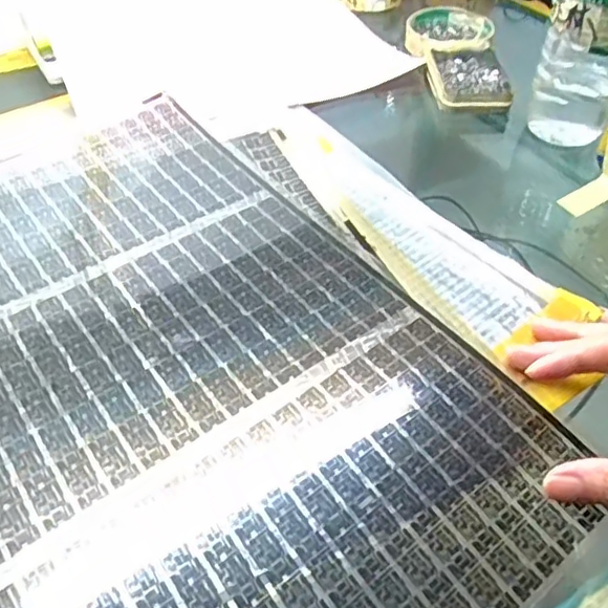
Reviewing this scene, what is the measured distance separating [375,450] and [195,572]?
0.093 metres

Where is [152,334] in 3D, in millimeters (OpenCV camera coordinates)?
(-81, 17, 335)

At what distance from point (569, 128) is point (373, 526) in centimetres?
38.4

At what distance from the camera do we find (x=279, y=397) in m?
0.303

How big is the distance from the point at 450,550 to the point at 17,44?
600mm

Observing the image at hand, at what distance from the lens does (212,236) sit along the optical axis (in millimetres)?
392

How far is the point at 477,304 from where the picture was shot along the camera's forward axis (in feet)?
1.147

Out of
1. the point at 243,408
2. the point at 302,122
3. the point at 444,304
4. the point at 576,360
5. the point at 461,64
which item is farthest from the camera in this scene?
the point at 461,64

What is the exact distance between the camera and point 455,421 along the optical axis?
11.59 inches

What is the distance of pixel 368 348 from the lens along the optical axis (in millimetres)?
324

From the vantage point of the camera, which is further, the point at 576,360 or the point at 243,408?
the point at 243,408

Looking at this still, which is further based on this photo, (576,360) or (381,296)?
(381,296)

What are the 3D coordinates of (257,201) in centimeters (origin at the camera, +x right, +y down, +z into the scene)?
(-3.1, -6.9, 41.7)

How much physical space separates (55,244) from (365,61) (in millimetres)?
351

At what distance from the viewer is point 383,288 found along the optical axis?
35.7cm

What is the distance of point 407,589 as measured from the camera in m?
0.244

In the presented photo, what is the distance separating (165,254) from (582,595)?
0.282 meters

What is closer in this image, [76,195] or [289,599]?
[289,599]

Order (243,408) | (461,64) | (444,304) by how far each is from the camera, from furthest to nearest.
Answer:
(461,64)
(444,304)
(243,408)

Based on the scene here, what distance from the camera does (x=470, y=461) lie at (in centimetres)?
28.0

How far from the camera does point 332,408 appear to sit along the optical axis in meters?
0.299

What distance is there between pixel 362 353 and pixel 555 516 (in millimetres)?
118

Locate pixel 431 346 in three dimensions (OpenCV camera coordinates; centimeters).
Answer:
(6.8, 2.3, 32.7)
